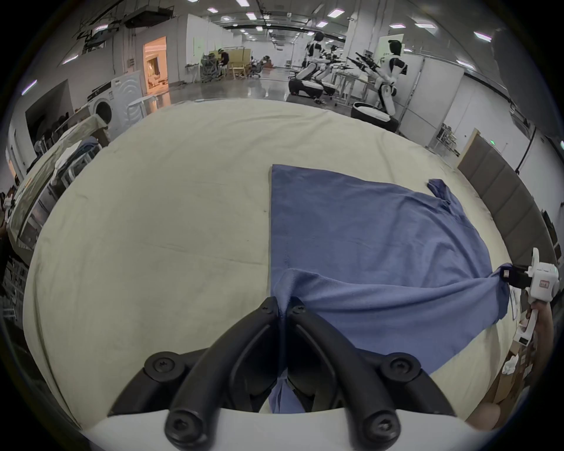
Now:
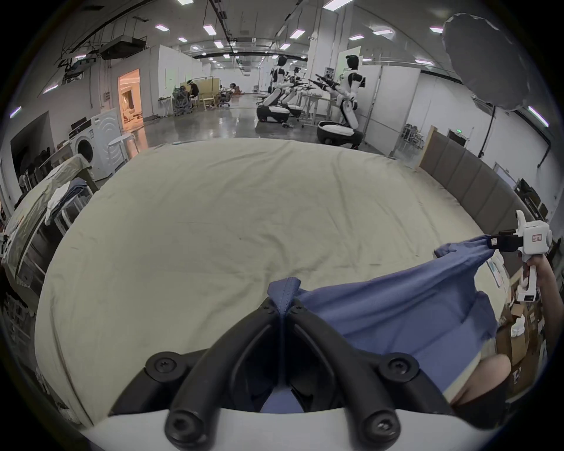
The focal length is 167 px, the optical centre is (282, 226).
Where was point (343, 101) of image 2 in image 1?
[382, 84]
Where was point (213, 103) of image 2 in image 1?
[242, 73]
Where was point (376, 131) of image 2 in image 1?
[412, 123]
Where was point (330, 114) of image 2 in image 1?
[365, 98]
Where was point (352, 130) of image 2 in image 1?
[388, 116]
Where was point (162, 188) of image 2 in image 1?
[172, 142]
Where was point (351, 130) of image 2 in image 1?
[387, 116]
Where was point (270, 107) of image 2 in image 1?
[303, 80]
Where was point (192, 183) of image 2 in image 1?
[209, 137]
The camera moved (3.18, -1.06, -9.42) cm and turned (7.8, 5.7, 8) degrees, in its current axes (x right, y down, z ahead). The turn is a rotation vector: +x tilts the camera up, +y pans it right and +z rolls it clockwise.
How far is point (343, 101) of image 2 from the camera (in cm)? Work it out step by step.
In image 1: (382, 84)
Lens distortion: too large to triangulate
Estimated depth ≈ 192.2 cm
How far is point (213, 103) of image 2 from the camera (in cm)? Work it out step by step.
In image 1: (242, 73)
Lens distortion: too large to triangulate
Estimated depth ≈ 514.7 cm
